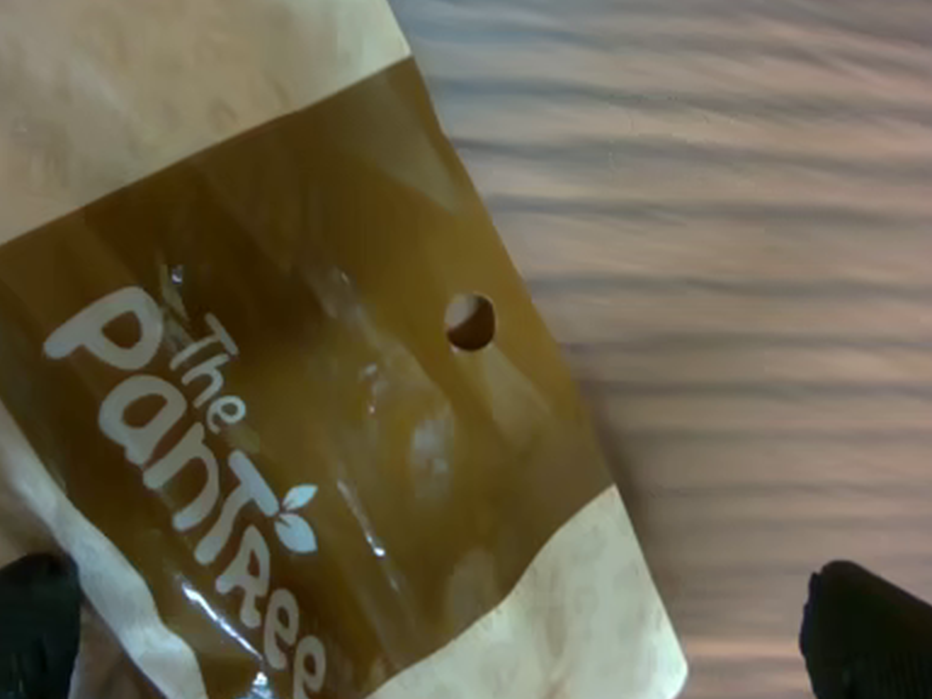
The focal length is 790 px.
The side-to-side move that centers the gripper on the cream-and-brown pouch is 4.3 centimeters to the left.
